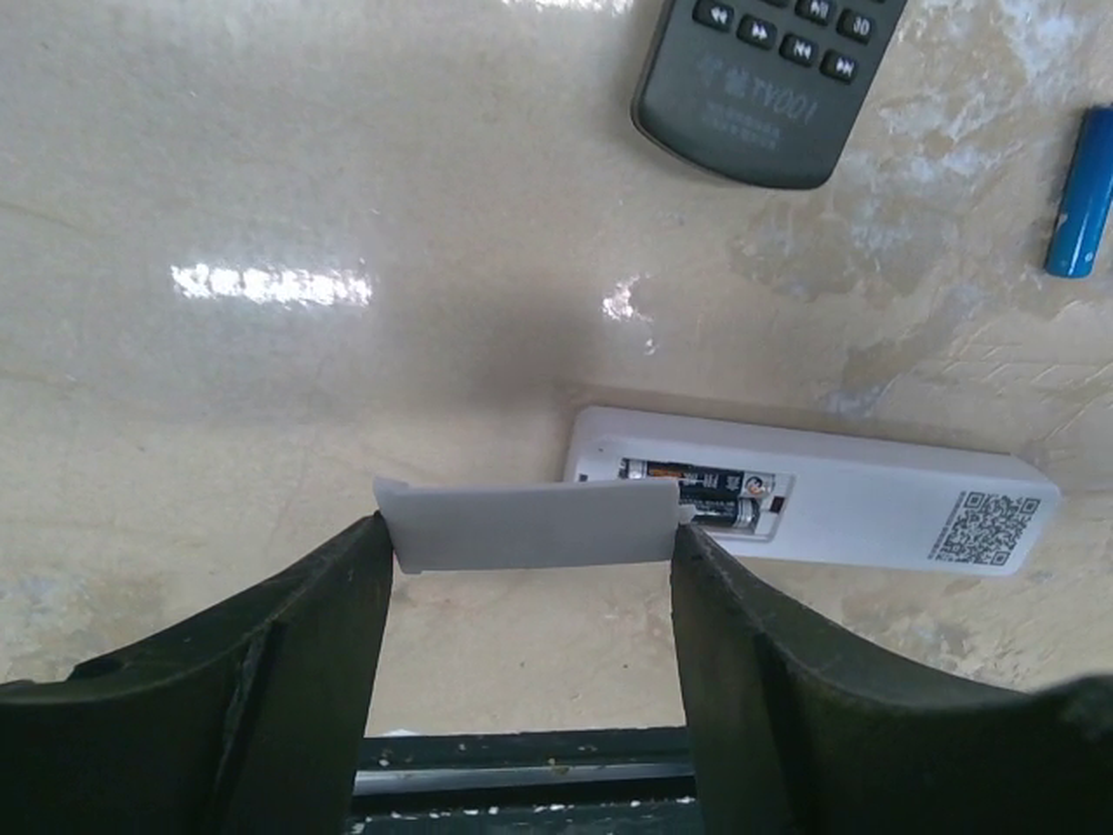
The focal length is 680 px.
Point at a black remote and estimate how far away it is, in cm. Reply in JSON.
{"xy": [755, 86], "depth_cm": 13.8}
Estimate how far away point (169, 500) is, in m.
0.195
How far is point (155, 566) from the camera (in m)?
0.205
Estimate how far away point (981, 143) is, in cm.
17.3
